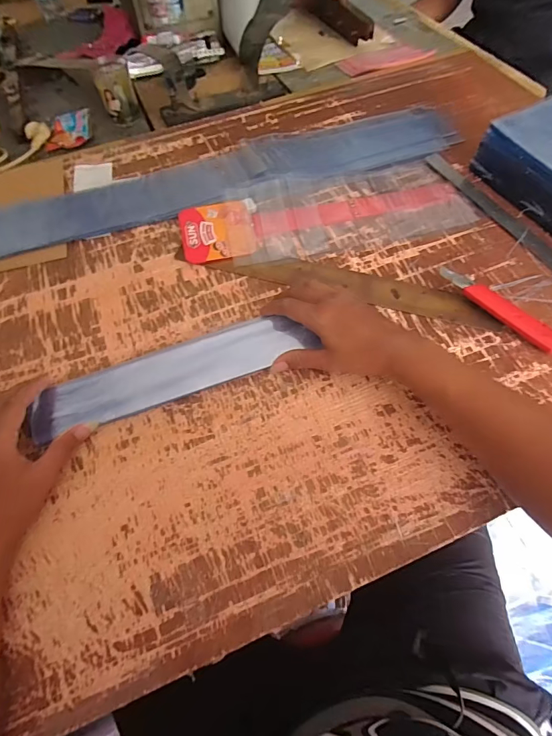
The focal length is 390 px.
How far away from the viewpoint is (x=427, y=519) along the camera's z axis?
386mm

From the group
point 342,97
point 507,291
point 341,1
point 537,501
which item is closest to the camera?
point 537,501

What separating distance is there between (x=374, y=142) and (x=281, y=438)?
54.7cm

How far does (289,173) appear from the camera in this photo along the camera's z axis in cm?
60.4

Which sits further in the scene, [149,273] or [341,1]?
[341,1]

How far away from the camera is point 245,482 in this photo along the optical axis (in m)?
0.409

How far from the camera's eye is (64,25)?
3.278 ft

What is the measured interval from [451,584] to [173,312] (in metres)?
0.523

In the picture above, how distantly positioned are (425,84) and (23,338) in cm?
84.8

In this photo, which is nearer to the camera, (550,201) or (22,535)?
(22,535)

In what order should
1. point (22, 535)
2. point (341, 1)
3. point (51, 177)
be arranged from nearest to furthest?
1. point (22, 535)
2. point (51, 177)
3. point (341, 1)

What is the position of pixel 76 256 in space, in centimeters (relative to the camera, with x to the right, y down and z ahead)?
(-28.7, -16.0, 56.7)

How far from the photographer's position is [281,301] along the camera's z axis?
17.45 inches

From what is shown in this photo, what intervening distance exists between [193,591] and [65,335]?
0.341 m

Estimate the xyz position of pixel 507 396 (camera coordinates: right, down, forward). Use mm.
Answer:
(204, 25, 347)

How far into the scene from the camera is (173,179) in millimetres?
626

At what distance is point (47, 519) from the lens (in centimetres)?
39.9

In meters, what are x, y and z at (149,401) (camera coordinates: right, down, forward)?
(-0.144, 0.038, 0.448)

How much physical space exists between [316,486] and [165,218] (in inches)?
17.80

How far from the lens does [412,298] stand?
1.673ft

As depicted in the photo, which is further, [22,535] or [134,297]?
[134,297]

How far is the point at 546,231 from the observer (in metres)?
0.558

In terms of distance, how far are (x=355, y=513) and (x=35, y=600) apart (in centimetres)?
31.4
